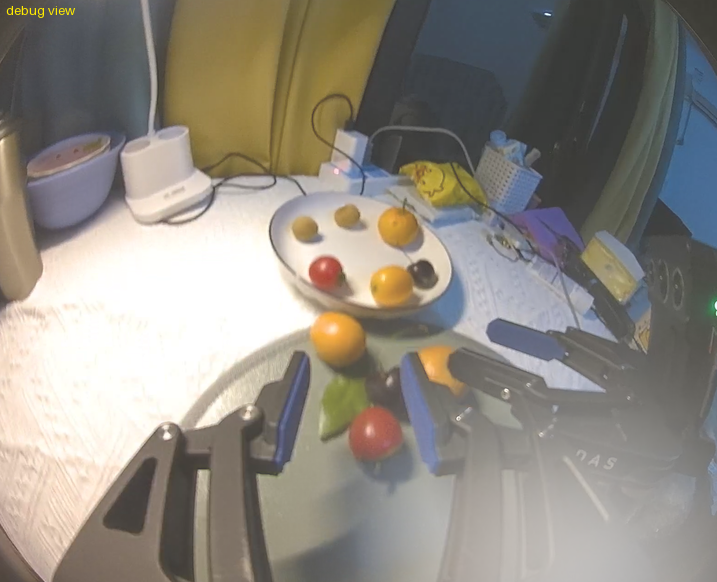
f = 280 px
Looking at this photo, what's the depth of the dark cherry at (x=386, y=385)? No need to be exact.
Estimated at 16 cm.
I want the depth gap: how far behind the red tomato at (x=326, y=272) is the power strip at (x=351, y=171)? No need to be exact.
The gap is 16 cm.
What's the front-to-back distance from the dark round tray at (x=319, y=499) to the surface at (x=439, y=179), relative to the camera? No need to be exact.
It's 25 cm farther away.
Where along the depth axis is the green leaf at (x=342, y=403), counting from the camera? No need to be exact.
16 cm.
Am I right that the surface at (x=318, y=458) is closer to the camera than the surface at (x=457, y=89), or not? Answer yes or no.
yes
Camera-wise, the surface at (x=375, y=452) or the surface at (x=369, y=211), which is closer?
It looks like the surface at (x=375, y=452) is nearer.
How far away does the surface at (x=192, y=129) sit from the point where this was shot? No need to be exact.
27 cm from the camera.
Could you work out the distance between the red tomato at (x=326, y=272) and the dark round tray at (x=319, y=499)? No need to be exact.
They're about 16 cm apart.
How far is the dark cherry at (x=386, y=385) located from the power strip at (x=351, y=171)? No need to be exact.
About 31 cm.
